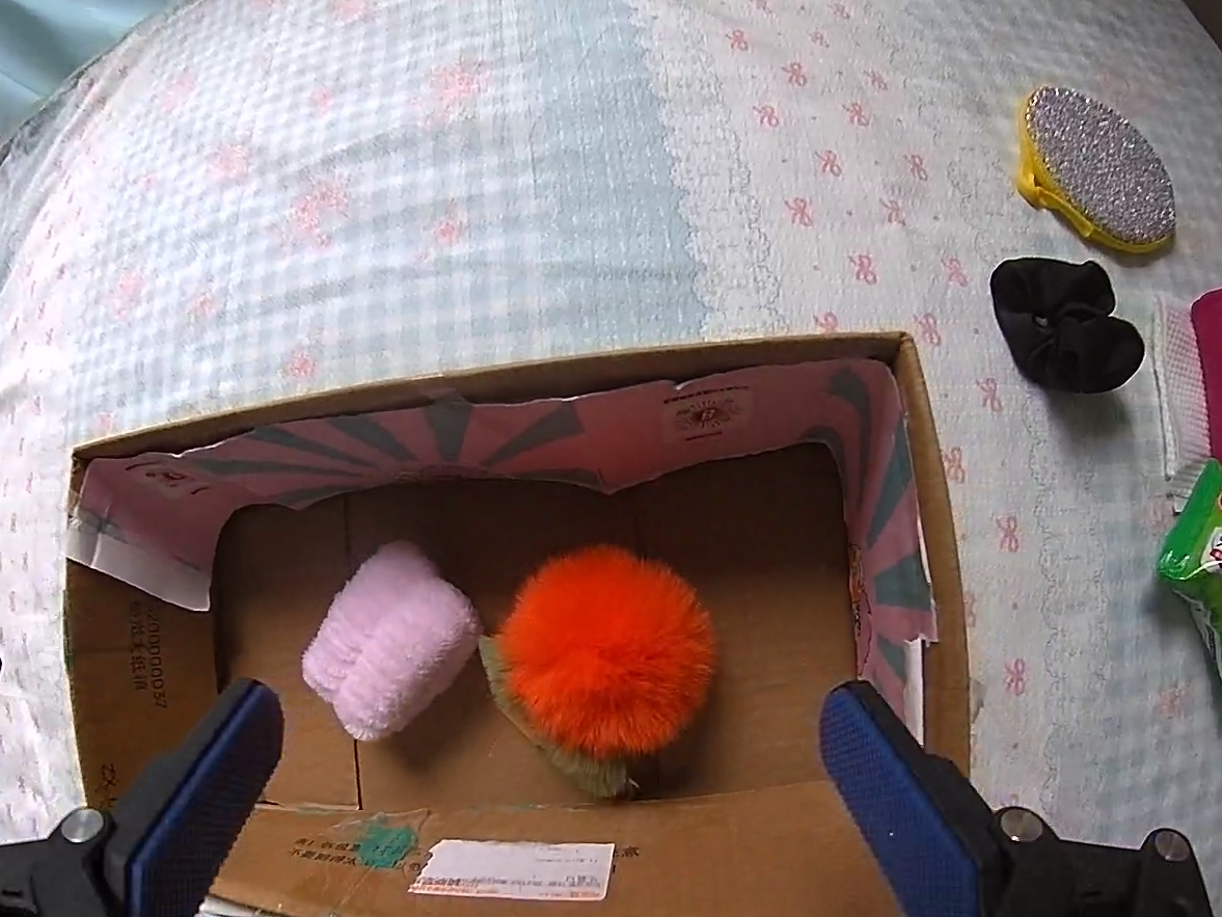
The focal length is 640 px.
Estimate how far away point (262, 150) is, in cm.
34.5
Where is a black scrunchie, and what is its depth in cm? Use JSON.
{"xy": [1066, 342], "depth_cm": 18.8}
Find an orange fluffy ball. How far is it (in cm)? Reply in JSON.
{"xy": [605, 642], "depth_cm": 19.7}
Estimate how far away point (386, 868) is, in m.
0.20
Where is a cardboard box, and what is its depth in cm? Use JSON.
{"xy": [743, 848], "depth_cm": 18.2}
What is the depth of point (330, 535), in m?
0.29
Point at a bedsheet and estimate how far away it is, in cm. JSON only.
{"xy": [634, 99], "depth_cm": 28.5}
